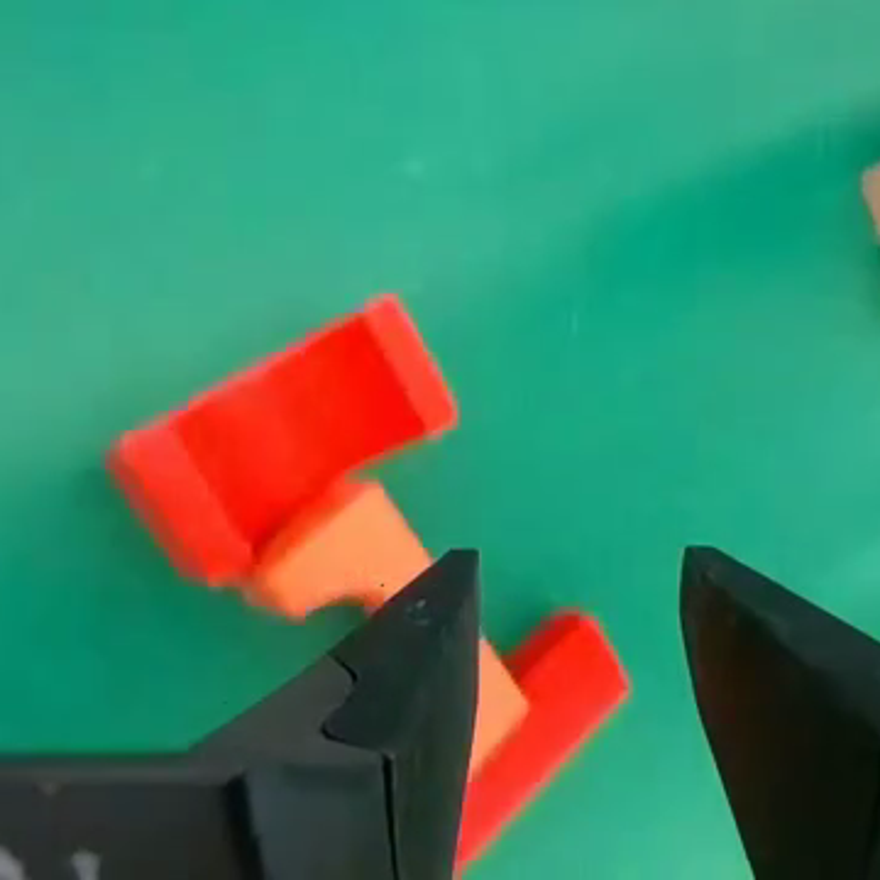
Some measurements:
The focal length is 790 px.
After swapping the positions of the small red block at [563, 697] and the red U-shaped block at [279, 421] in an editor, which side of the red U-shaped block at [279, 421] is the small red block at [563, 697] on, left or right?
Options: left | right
left
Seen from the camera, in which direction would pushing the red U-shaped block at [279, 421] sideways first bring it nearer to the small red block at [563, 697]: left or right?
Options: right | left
right
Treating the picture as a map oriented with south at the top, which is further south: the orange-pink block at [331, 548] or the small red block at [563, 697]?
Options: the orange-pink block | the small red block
the orange-pink block
